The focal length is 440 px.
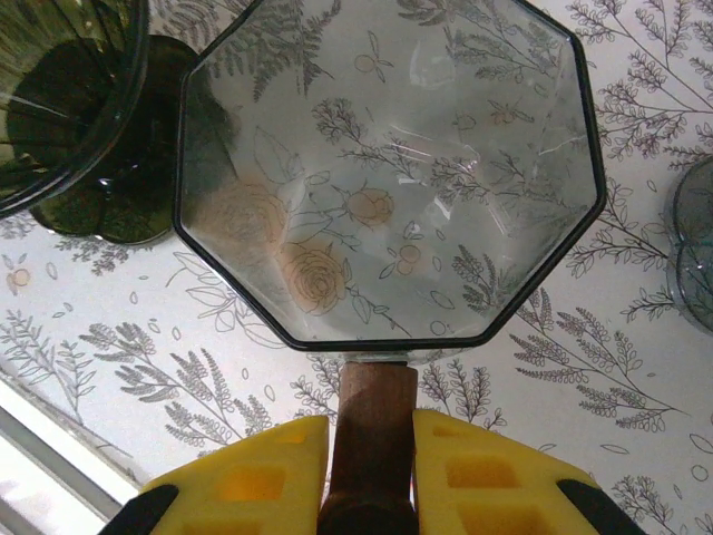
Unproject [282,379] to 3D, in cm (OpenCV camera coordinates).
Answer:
(-3.2, 4.7, 18.2)

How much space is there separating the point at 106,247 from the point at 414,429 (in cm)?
16.9

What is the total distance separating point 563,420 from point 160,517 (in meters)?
0.164

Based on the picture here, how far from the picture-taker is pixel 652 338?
0.576ft

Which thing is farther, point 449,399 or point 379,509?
point 449,399

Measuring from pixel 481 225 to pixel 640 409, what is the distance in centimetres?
9.7

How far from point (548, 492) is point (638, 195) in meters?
0.163

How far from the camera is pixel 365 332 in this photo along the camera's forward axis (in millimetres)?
182

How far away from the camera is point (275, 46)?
0.195 metres

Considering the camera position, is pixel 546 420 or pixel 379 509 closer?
pixel 379 509

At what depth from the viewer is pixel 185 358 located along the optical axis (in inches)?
7.28

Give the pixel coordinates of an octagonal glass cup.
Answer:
[390,167]

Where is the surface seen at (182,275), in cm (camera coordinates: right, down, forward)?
(-7.7, 0.4, 18.8)

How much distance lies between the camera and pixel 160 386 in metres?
0.184

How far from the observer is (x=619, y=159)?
18.2 centimetres

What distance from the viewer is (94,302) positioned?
7.45 inches

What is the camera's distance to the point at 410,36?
0.192m
